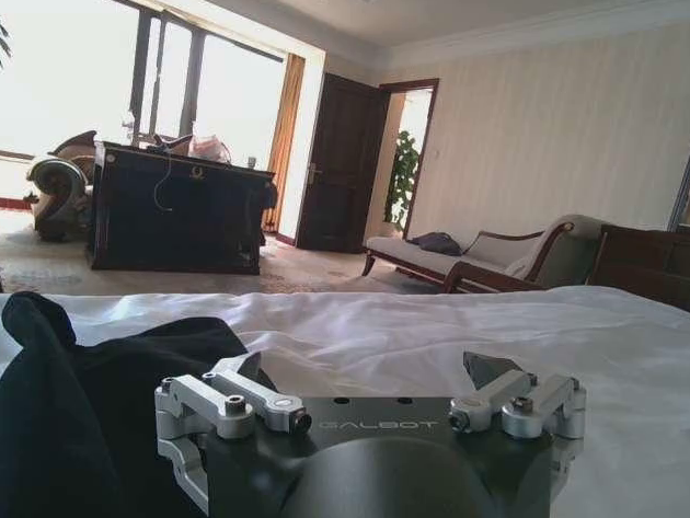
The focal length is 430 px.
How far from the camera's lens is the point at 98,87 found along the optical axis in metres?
4.13

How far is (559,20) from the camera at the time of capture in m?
3.47

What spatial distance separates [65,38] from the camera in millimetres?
3924

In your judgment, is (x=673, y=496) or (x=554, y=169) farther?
(x=554, y=169)

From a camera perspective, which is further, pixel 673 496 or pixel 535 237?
pixel 535 237

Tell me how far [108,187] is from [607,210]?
340.6 cm

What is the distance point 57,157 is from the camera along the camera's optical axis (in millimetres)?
3444

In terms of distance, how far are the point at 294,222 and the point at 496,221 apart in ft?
7.45

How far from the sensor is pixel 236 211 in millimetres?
3342

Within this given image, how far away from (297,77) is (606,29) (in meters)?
3.09

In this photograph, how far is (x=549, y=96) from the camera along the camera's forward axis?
3508mm

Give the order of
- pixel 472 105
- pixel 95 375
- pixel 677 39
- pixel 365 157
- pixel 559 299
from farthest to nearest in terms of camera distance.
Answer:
pixel 365 157, pixel 472 105, pixel 677 39, pixel 559 299, pixel 95 375

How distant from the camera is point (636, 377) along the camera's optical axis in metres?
0.56

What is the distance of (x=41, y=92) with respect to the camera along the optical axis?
3893 mm

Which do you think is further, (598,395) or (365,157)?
(365,157)

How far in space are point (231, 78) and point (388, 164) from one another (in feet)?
6.77

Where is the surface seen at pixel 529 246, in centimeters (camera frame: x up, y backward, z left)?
(9.5, -341.7, -147.3)

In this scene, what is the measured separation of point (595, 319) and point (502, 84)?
140.78 inches

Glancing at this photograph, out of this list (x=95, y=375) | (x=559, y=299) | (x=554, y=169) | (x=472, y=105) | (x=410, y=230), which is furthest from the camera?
(x=410, y=230)

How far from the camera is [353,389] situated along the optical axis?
39.0cm

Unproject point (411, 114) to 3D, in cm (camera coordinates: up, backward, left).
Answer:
(174.2, -516.9, -80.0)

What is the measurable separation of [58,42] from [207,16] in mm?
1378

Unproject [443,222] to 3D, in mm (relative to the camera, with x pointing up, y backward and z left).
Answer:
(360, -4292, -981)
